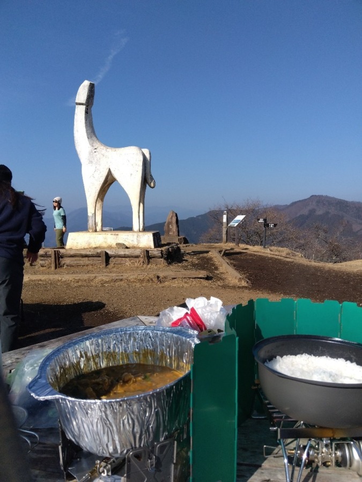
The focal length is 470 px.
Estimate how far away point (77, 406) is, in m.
0.868
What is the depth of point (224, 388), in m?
0.931
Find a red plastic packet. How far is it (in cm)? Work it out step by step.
Position in the image: (190, 321)
Edges: (172, 321), (204, 323)
Apparent span = √((204 - 172)² + (323 - 321)²) = 32 px
True span ≈ 8.5 cm
Depth = focal length × true span / apparent span = 470 × 8.5 / 32 = 124.8 cm
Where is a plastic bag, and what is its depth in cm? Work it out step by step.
Position in the image: (196, 315)
Edges: (159, 317), (227, 312)
Apparent span = √((227 - 159)² + (317 - 312)²) = 68 px
True span ≈ 19.0 cm
Depth = focal length × true span / apparent span = 470 × 19.0 / 68 = 131.3 cm
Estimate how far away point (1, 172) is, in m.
1.726
